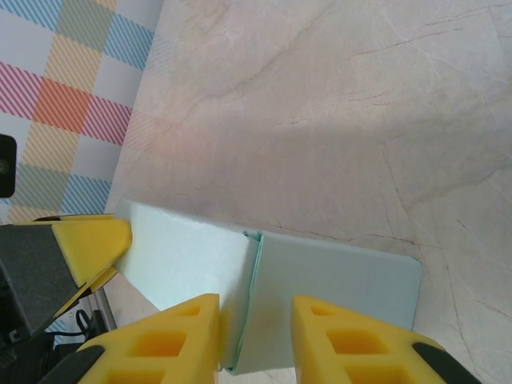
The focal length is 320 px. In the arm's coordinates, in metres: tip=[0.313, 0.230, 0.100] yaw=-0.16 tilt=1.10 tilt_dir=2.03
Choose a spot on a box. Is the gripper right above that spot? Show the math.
Box: at (336, 283)
Going straight down, the gripper lands at: (262, 311)
Error right in the image ~ 0.003 m
Error up in the image ~ 0.010 m
Image right, in the arm's axes = (cos(yaw), sin(yaw)) = (cos(-0.16), sin(-0.16)) = (0.987, -0.159)
Image up, in the arm's axes = (-sin(yaw), cos(yaw)) = (0.159, 0.987)
Move = error right * image right + error up * image up = 0.003 * (0.987, -0.159) + 0.010 * (0.159, 0.987) = (0.005, 0.009) m
Target = tip + move = (0.313, 0.230) + (0.005, 0.009) = (0.318, 0.239) m
Length of the move = sqrt(0.005**2 + 0.009**2) = 0.010 m
Lined up (within 0.02 m)? 0.010 < 0.02, so yes
